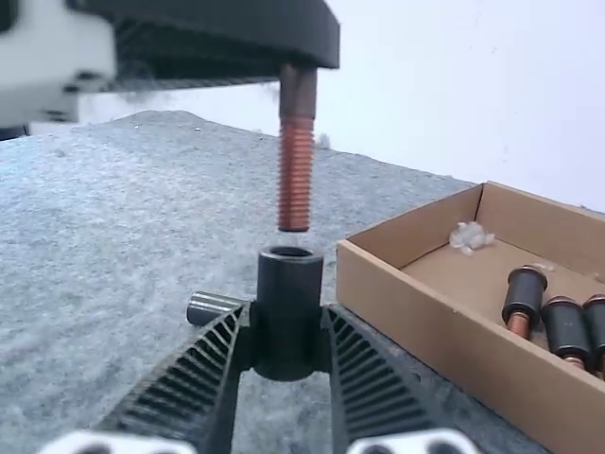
Camera-to-sleeve at (288,301) range (cm)? -> 12
Is pixel (475,284) nearer the camera than pixel (120,122), or is it the reverse? -> pixel (475,284)
Looking at this photo, what's the depth of pixel (477,428) (cm)? -> 17
